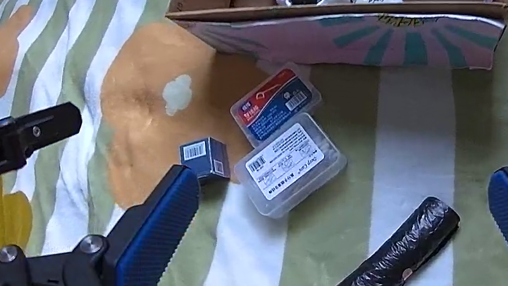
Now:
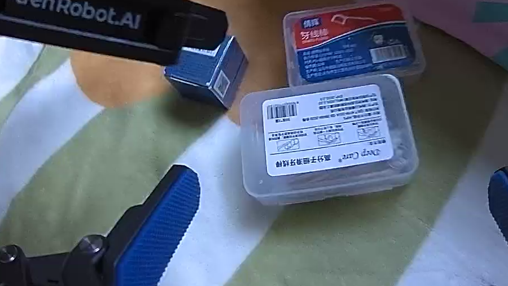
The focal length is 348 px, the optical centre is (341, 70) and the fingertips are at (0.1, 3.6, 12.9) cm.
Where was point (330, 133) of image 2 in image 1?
[286, 162]
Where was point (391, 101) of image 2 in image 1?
[310, 127]
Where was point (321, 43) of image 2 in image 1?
[257, 115]
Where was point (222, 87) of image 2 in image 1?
[219, 168]
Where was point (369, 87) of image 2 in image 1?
[294, 126]
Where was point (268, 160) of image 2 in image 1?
[264, 192]
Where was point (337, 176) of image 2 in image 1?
[305, 182]
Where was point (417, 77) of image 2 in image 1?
[320, 103]
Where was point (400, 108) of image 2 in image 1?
[316, 128]
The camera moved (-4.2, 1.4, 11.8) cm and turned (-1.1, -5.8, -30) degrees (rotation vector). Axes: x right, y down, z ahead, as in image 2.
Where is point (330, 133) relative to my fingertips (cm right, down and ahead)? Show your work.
Match in image 1: (286, 162)
Lens distortion: too large to triangulate
Depth ≈ 16.4 cm
Right of the camera = (x − centre x) × depth / focal length = (330 − 341) × 16.4 / 348 = -0.5 cm
Down from the camera = (y − centre y) × depth / focal length = (133 − 70) × 16.4 / 348 = 3.0 cm
From the fingertips = (right, down, depth) − fingertips = (-0.5, 3.0, 16.4) − (0.1, 3.6, 12.9) = (-0.6, -0.6, 3.5) cm
Between the fingers? no
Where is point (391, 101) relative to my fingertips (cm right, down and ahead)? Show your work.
Match in image 1: (310, 127)
Lens distortion: small
With the camera's turn undone = (310, 127) rotated by (1.1, 5.8, 30) degrees = (321, 106)
Shift in x = 321 − 391 = -70 px
Pixels from centre = 321 − 341 = -20 px
Depth = (focal length × move right − pixels from centre × move ahead) / shift = (348 × (-4.2) − (-20) × 11.8) / (-70) = (-1461.6 − (-236)) / (-70) = -1225.6 / (-70) = 17.5 cm
Right of the camera = (x − centre x) × depth / focal length = (391 − 341) × 17.5 / 348 = 2.5 cm
Down from the camera = (y − centre y) × depth / focal length = (101 − 70) × 17.5 / 348 = 1.6 cm
From the fingertips = (right, down, depth) − fingertips = (2.5, 1.6, 17.5) − (0.1, 3.6, 12.9) = (2.4, -2.0, 4.6) cm
Between the fingers? no
